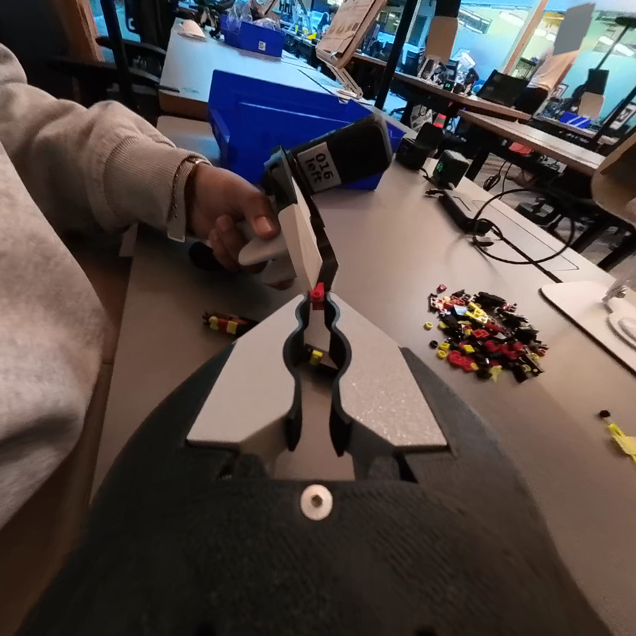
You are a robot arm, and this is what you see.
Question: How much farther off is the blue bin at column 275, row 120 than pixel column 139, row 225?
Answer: around 7 centimeters

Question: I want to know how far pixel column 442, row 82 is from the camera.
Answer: around 243 centimeters

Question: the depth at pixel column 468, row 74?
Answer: around 219 centimeters

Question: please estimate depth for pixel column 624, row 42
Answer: around 401 centimeters

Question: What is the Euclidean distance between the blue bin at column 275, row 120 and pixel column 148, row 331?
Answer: around 33 centimeters

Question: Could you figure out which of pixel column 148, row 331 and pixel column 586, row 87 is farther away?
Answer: pixel column 586, row 87

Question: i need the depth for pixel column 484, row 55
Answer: around 499 centimeters

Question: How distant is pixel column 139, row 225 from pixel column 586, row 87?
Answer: around 512 centimeters

